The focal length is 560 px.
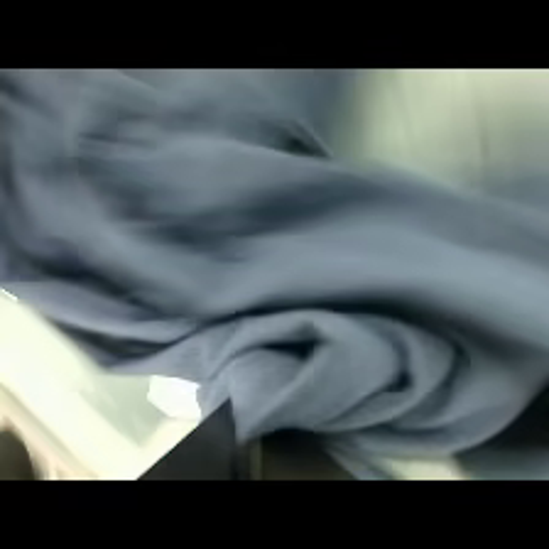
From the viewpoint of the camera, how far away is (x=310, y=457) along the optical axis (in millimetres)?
143
